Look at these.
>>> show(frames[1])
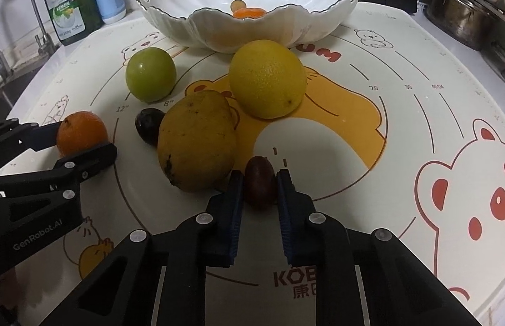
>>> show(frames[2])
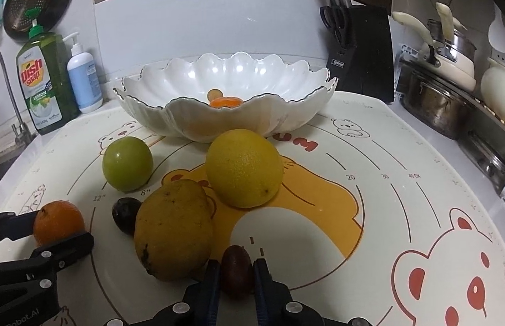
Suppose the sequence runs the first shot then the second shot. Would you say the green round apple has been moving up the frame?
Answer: no
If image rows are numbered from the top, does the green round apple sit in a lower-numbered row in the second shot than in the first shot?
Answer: no
